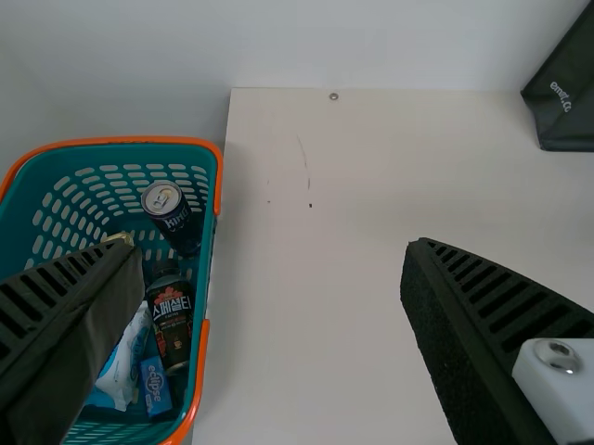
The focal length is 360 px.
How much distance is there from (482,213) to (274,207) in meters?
0.287

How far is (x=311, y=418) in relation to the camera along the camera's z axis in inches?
15.14

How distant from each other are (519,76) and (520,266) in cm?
32.0

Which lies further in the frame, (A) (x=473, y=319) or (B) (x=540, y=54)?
(B) (x=540, y=54)

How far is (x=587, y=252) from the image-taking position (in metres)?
0.472

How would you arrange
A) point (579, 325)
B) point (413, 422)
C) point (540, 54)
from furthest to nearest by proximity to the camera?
point (540, 54) > point (413, 422) > point (579, 325)

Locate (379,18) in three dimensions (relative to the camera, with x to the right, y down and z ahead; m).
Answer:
(0.113, -0.274, 0.494)

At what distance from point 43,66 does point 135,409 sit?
0.533 m

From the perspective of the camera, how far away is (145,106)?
63.1cm

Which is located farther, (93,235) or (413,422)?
(93,235)

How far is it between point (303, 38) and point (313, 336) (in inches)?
16.19

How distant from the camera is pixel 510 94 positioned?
1.965 ft

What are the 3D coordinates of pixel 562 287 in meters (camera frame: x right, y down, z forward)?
(0.335, 0.089, 0.451)

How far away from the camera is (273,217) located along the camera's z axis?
0.494 metres

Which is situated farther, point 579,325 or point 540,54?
point 540,54

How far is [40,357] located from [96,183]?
21.81 inches

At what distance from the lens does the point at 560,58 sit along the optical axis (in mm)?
518

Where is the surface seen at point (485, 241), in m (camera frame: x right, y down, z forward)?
(0.251, 0.033, 0.479)

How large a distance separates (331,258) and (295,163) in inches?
6.08

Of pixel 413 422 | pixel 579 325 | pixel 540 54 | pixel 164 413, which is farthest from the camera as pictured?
pixel 540 54

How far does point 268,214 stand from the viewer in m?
0.496

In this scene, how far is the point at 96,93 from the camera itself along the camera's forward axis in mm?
605

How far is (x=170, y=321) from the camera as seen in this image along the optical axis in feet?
1.634
